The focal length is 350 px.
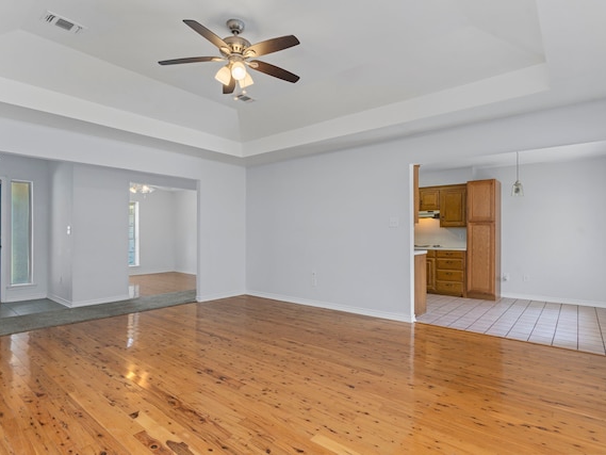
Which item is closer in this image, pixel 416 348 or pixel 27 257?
pixel 416 348

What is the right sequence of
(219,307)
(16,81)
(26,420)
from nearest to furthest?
(26,420) → (16,81) → (219,307)

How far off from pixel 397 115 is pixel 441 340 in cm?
267

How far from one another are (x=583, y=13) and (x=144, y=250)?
1045 centimetres

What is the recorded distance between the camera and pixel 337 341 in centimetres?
391

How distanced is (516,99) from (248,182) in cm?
469

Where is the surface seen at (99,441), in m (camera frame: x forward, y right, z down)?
(2.03, -1.17, 1.24)

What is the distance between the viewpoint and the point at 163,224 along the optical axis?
35.1 ft

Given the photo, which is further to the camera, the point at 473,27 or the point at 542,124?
the point at 542,124

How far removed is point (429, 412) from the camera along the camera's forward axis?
2.36 m

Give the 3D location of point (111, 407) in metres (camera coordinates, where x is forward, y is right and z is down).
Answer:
(2.42, -1.32, 1.24)

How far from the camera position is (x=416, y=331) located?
4279 millimetres

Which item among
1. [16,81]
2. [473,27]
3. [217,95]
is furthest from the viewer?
[217,95]

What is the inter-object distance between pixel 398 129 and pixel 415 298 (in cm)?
236

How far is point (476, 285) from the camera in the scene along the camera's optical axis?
250 inches

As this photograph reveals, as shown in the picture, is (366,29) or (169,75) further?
(169,75)

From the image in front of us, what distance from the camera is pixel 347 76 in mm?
3978

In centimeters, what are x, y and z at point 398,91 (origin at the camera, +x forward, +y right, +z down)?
(401, 110, -156)

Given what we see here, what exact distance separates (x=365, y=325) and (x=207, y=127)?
370 centimetres

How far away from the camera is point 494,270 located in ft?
20.4

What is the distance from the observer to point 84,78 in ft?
12.5

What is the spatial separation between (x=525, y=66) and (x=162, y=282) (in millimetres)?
7955

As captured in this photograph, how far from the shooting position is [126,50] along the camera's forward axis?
11.4ft
